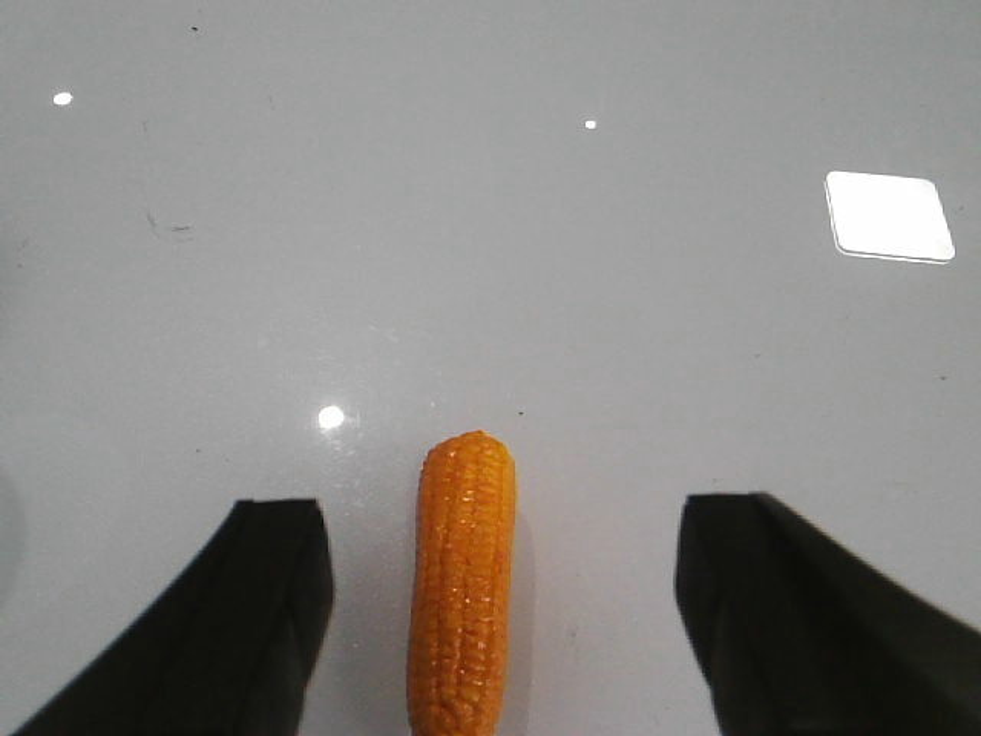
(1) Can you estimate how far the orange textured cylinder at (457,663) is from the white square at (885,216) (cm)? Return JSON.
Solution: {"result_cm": 38.6}
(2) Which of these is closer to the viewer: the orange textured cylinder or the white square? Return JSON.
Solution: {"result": "orange textured cylinder"}
